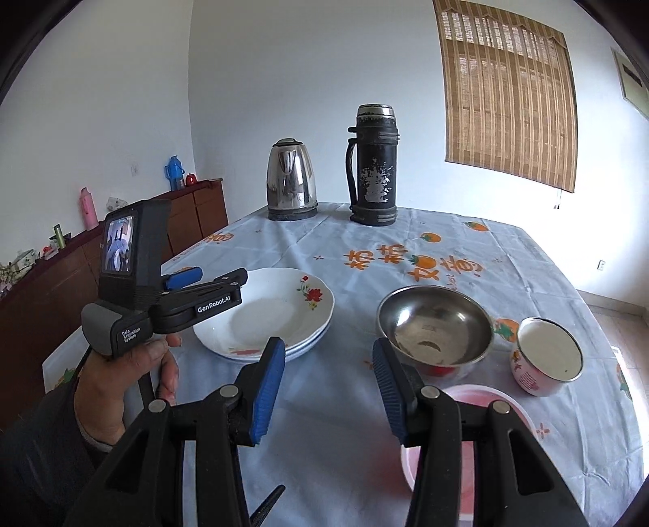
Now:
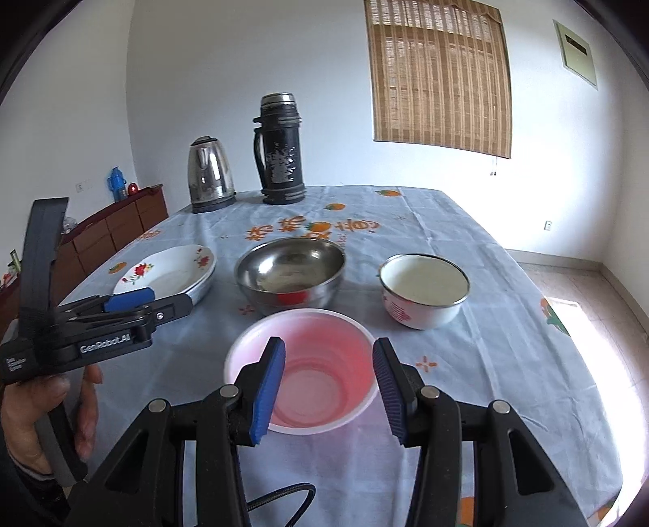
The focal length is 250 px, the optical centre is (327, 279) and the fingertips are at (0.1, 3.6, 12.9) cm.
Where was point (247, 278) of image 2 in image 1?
[383, 329]
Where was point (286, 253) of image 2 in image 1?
[426, 305]
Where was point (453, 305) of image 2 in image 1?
[573, 379]
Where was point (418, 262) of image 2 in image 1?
[544, 329]
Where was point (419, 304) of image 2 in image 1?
[551, 378]
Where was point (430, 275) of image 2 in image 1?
[555, 346]
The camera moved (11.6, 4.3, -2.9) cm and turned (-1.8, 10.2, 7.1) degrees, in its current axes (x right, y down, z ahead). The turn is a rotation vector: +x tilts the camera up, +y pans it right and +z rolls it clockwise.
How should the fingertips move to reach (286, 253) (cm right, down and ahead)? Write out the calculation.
Match in image 1: (426, 305)
Lens distortion: small
With the camera's turn undone = (426, 305) rotated by (1.8, -10.2, -7.1) degrees = (379, 287)
Shift in x = 379 − 286 = 93 px
Pixels from centre = 379 − 327 = 52 px
Depth = (focal length × move right − pixels from centre × move ahead) / shift = (250 × 11.6 − 52 × (-2.9)) / 93 = (2900 − (-150.8)) / 93 = 3050.8 / 93 = 32.8 cm
Right of the camera = (x − centre x) × depth / focal length = (286 − 327) × 32.8 / 250 = -5.4 cm
Down from the camera = (y − centre y) × depth / focal length = (253 − 279) × 32.8 / 250 = -3.4 cm
Offset = (right, down, depth) − fingertips = (-5.4, -3.4, 32.8) − (0.1, 3.6, 12.9) = (-5.5, -7.0, 19.9) cm
Between the fingers? no
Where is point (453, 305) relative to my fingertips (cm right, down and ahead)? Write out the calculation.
Match in image 1: (573, 379)
Lens distortion: too large to triangulate
Depth by eye ≈ 21.9 cm
Right of the camera ≈ 12.2 cm
Down from the camera ≈ 2.5 cm
Offset = (right, down, depth) − fingertips = (12.2, 2.5, 21.9) − (0.1, 3.6, 12.9) = (12.1, -1.1, 9.0) cm
Between the fingers? no
